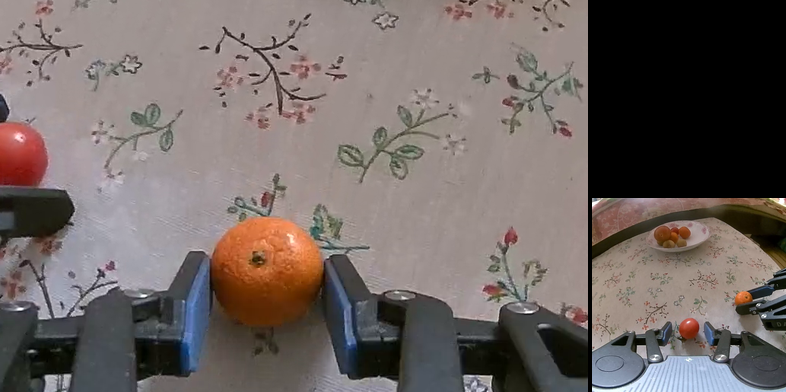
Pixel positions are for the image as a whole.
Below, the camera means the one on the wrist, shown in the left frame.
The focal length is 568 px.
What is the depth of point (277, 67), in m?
0.218
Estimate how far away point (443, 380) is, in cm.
7.0
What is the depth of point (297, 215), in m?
0.185
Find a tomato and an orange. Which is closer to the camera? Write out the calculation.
Tomato: pixel (7, 152), depth ≈ 18.3 cm
Orange: pixel (266, 270), depth ≈ 13.4 cm
Compare the depths: 13.4 < 18.3
Closer to the camera: orange
